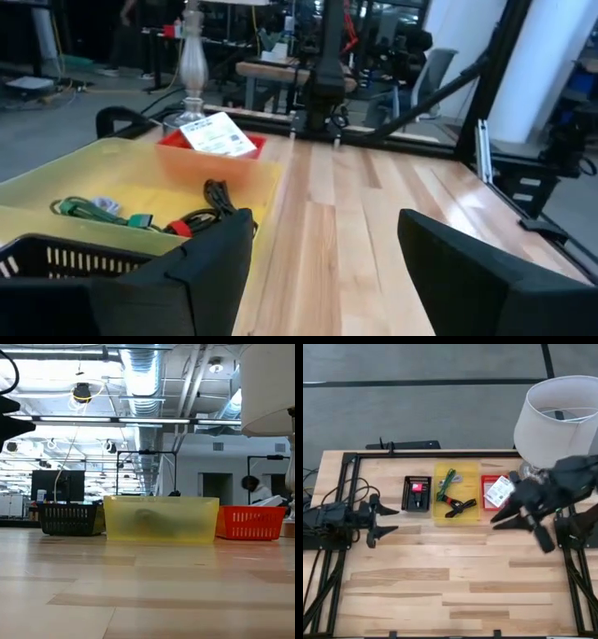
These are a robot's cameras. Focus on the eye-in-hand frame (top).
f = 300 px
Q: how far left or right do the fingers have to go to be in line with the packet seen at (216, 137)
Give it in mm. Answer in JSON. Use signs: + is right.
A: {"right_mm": -149}
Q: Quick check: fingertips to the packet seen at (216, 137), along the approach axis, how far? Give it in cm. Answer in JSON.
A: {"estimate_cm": 39}
